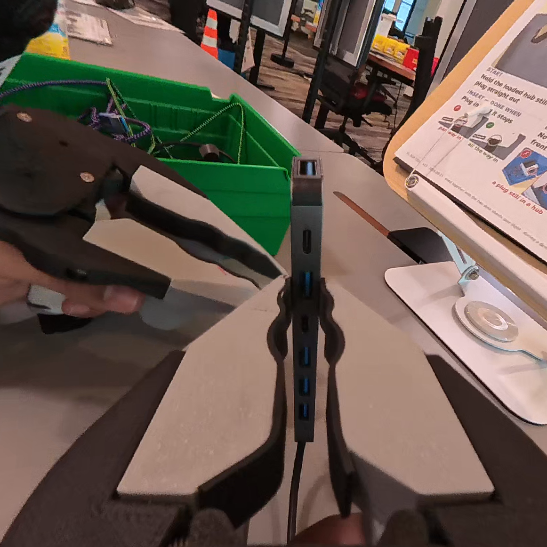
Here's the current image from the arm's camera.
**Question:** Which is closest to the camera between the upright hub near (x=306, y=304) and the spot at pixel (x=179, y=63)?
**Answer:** the upright hub near (x=306, y=304)

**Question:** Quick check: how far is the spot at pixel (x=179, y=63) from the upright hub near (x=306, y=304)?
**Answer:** ~1.025 metres

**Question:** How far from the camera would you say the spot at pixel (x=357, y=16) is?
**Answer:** ~0.973 metres

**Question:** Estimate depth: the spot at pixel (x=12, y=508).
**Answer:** ~0.183 metres

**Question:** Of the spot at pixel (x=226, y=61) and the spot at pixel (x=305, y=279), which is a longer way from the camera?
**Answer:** the spot at pixel (x=226, y=61)

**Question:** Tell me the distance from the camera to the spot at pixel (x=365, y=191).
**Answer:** ~0.652 metres

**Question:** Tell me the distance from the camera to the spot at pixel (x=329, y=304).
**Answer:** ~0.117 metres

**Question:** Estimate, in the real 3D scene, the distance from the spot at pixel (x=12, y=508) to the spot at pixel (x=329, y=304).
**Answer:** ~0.188 metres

